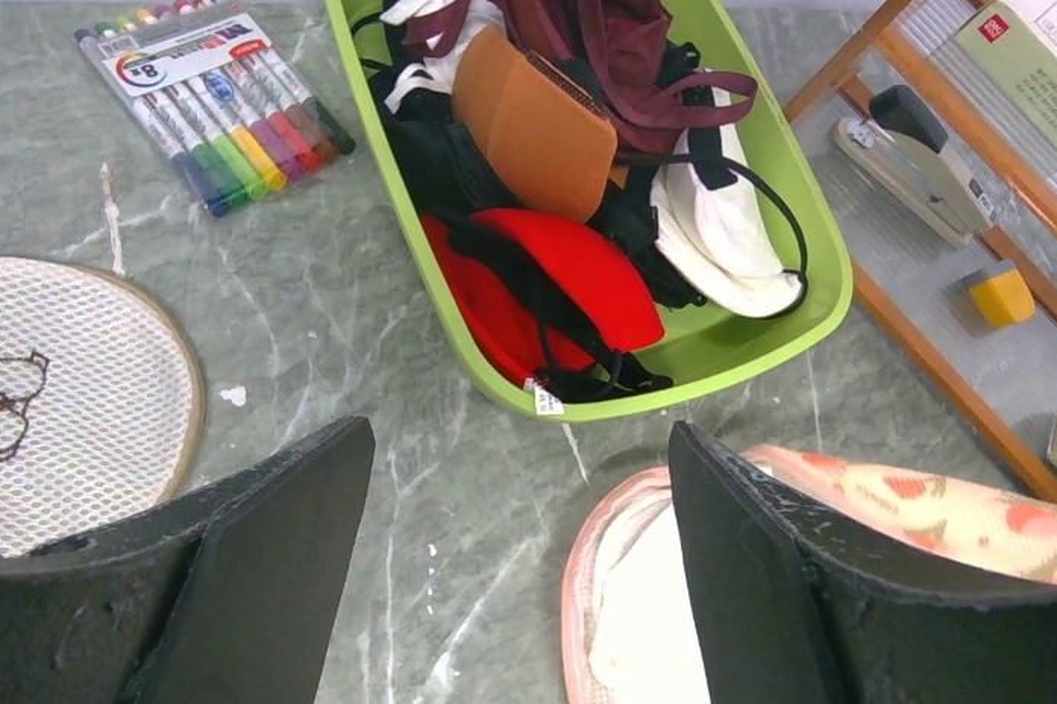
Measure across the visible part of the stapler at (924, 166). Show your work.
True size ≈ 14.2 cm
Edges: (869, 111), (987, 229)
Apparent size = √((987 - 869)² + (229 - 111)²) = 167 px
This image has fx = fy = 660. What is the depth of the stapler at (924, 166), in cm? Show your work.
Distance = focal length · true size / apparent size = 660 · 14.2 / 167 = 56.1 cm
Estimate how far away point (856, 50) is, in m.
0.399
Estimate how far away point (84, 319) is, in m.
0.333
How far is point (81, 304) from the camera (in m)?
0.333
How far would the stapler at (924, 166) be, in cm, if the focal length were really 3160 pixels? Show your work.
Distance = focal length · true size / apparent size = 3160 · 14.2 / 167 = 268.7 cm
